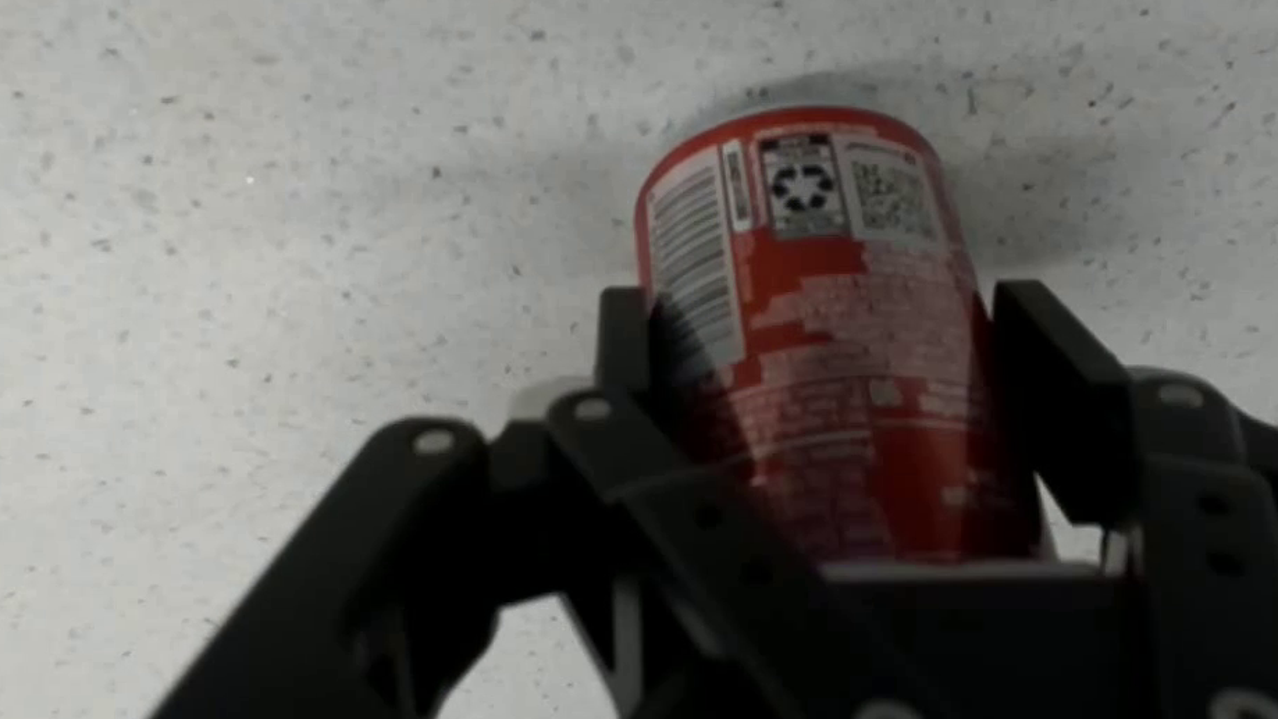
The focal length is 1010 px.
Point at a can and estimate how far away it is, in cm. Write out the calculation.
Location: (810, 285)
Edge pixels: (668, 394), (983, 308)
Apparent size = √((983 − 668)² + (394 − 308)²) = 327 px
Physical size ≈ 5.0 cm
Depth = focal length × physical size / apparent size = 1010 × 5.0 / 327 = 15.4 cm
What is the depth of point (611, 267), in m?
0.207
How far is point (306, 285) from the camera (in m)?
0.202
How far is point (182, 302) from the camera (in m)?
0.202
